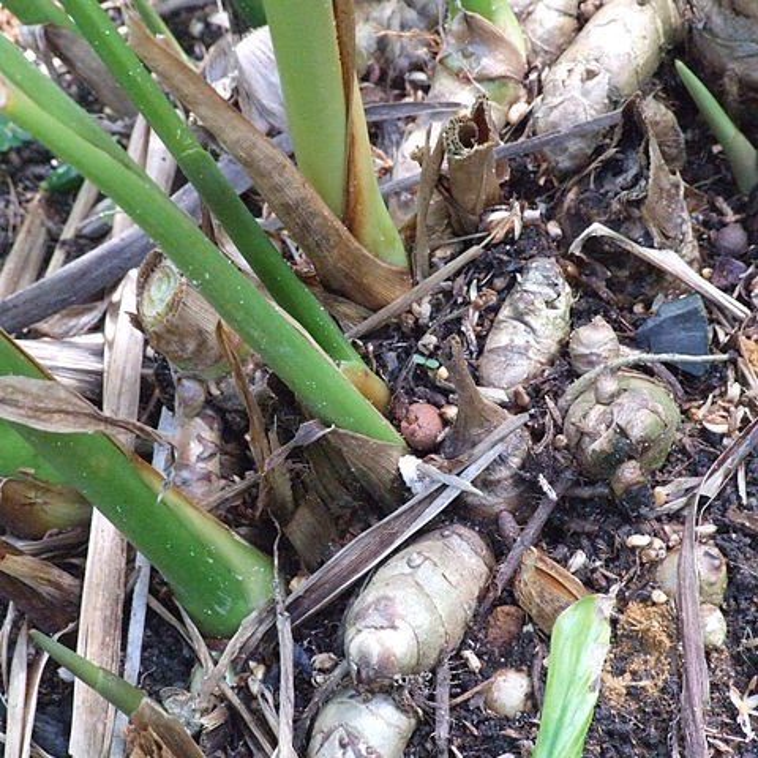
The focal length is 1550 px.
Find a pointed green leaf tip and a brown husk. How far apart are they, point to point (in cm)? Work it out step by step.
Pointed green leaf tip: pixel (92, 675), depth ≈ 36.2 cm
Brown husk: pixel (545, 589), depth ≈ 40.2 cm
Offset in the image plane ≈ 11.1 cm
Depth offset = 40.2 − 36.2 = 4.0 cm
Total distance = √(offset in the image plane² + depth offset²) = √(11.1² + 4.0²) = 11.8 cm
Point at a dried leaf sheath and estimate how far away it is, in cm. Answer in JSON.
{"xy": [278, 185], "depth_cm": 39.5}
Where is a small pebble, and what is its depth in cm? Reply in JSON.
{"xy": [422, 427], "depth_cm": 42.6}
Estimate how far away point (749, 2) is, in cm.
43.9
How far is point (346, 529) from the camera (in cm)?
43.3
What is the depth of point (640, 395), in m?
0.402
